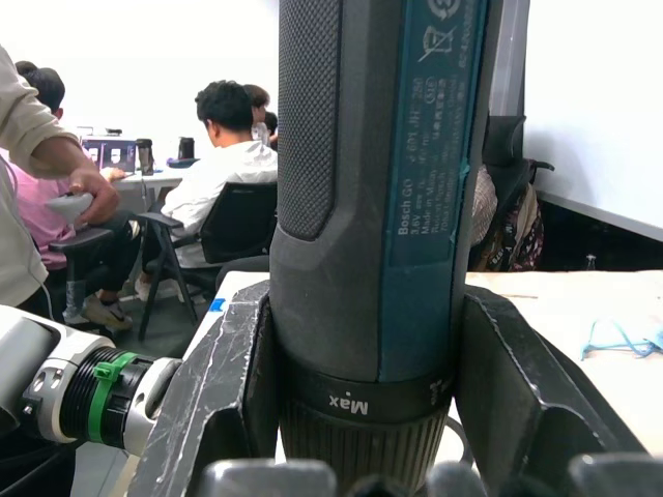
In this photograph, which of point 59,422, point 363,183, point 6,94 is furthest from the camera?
point 6,94

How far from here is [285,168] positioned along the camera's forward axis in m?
0.068

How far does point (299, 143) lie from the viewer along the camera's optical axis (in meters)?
0.064

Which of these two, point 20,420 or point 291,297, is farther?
point 20,420

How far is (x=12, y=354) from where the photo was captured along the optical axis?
0.771ft

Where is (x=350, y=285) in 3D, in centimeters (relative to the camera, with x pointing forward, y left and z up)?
(6.5, -0.3, -0.6)

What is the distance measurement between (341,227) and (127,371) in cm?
22.9

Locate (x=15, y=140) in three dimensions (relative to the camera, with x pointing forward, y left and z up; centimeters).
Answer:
(67.1, 53.6, 17.7)

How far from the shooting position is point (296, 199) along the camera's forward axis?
66 millimetres

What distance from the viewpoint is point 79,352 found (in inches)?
9.45

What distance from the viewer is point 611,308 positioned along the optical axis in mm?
575

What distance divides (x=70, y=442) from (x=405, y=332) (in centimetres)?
28.0

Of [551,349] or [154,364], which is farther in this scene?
[154,364]

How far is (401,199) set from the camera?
6.1 centimetres

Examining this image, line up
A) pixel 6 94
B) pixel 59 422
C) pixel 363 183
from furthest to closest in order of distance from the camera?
1. pixel 6 94
2. pixel 59 422
3. pixel 363 183

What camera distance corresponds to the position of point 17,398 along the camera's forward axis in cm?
22.9

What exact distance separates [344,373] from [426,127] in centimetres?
4.3

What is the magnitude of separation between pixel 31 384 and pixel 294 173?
9.98 inches

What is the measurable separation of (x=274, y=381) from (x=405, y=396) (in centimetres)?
2.5

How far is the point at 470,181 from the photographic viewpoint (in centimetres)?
6.5

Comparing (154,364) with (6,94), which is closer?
(154,364)

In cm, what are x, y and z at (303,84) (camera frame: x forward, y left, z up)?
(6.2, 0.5, 2.5)

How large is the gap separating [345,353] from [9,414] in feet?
0.839
